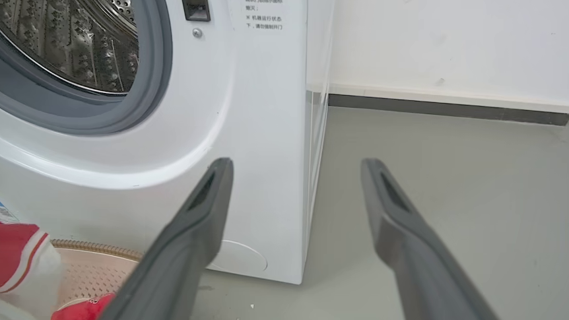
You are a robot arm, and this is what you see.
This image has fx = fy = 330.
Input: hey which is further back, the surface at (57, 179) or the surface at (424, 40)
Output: the surface at (424, 40)
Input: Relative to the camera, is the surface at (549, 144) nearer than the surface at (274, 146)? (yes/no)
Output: no
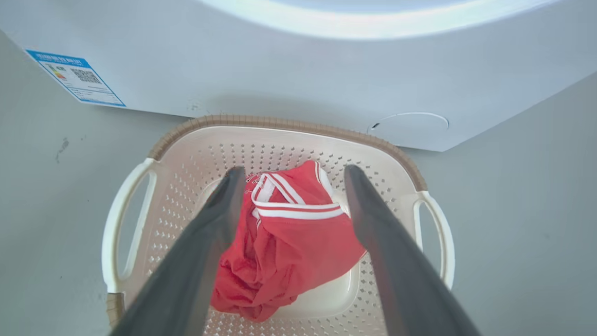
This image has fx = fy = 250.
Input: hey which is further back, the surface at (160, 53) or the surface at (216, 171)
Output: the surface at (216, 171)
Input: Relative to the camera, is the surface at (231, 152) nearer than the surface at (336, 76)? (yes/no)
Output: no
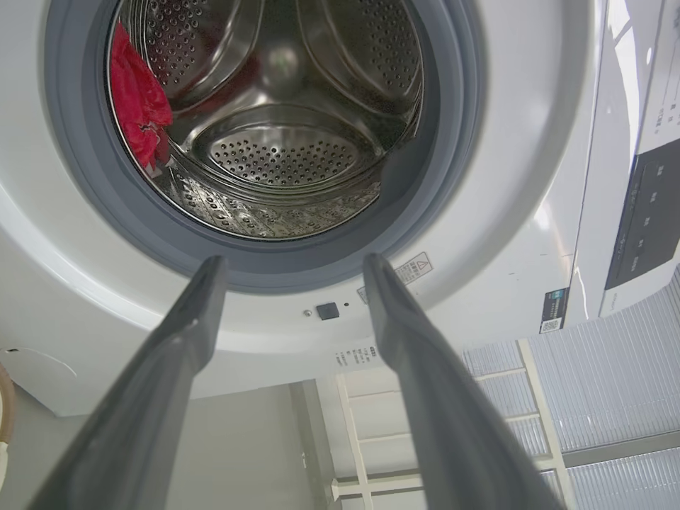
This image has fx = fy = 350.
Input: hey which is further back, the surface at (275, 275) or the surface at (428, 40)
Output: the surface at (275, 275)
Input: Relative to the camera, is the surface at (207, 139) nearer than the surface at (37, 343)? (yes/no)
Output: no
